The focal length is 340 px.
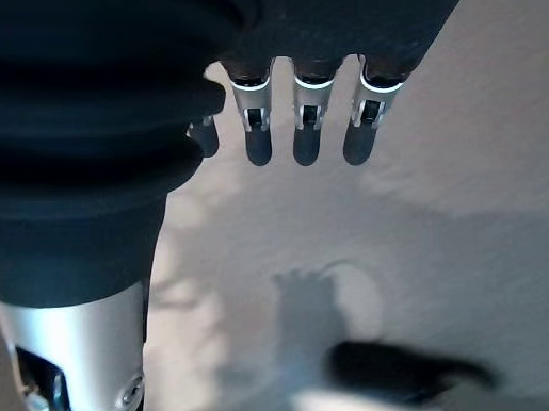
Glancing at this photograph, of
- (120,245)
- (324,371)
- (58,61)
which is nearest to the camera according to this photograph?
(58,61)

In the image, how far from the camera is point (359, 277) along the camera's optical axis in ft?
1.456

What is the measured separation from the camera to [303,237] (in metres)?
0.468

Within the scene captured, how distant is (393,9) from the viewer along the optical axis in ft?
0.263

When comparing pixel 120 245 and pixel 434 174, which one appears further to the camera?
pixel 434 174

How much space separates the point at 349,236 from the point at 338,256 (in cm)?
3.0

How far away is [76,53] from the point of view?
0.051 metres

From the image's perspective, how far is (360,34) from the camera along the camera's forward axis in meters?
0.088

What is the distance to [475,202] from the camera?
44.7 centimetres

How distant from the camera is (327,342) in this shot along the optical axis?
1.389 feet

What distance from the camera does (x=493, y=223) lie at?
437mm

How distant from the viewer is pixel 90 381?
0.100 meters

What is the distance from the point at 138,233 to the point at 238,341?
0.394m

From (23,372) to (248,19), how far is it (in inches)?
4.47

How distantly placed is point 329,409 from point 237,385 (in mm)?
120

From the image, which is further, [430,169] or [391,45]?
[430,169]

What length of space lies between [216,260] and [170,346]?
0.432 ft

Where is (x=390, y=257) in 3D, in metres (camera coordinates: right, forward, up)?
(0.154, 0.446, -0.069)

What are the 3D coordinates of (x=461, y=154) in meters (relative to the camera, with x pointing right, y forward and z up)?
(0.251, 0.467, 0.067)

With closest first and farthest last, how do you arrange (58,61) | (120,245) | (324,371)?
(58,61), (120,245), (324,371)

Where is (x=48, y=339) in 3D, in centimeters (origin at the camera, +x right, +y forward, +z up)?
(-6.2, 8.9, -3.7)

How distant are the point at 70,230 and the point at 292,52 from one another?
7.2cm

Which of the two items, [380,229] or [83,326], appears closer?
[83,326]
